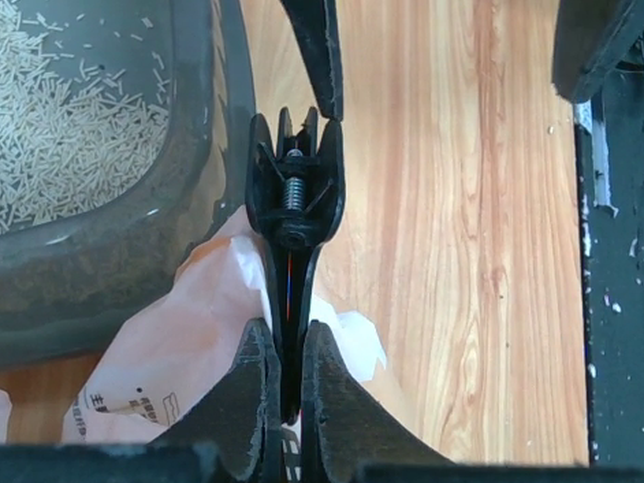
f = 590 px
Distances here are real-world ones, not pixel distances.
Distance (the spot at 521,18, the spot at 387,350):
9.7 inches
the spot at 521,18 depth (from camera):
15.9 inches
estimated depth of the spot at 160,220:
7.2 inches
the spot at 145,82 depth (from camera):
12.3 inches
